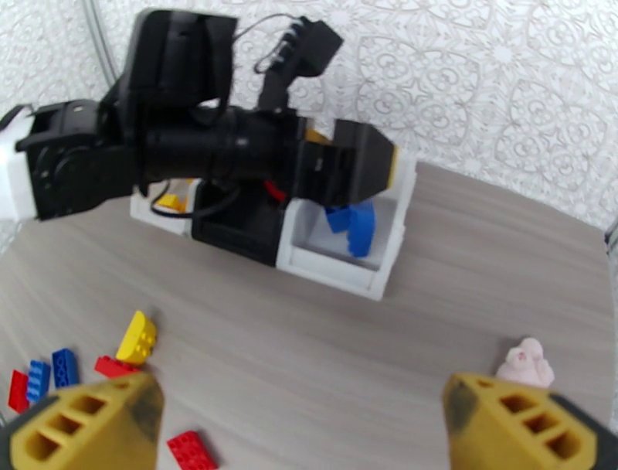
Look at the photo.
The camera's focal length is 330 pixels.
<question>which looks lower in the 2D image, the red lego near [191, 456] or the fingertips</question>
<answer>the red lego near [191, 456]</answer>
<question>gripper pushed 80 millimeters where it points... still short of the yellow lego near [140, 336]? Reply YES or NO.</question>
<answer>YES</answer>
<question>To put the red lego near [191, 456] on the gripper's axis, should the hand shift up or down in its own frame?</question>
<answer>down</answer>
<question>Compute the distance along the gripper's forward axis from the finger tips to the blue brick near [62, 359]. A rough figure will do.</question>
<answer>13 centimeters</answer>
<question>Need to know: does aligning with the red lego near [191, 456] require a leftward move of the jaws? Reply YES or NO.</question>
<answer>YES</answer>
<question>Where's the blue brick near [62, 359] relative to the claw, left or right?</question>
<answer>left</answer>
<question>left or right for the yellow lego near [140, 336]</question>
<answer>left</answer>
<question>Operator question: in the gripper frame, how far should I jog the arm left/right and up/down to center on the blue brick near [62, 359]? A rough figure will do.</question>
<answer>31 centimeters left, then 19 centimeters down</answer>
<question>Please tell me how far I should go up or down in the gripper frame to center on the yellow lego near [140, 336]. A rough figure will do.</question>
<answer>15 centimeters down</answer>
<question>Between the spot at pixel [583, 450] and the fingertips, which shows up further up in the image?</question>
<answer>the fingertips</answer>
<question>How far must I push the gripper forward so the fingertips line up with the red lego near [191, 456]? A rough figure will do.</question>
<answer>6 centimeters</answer>
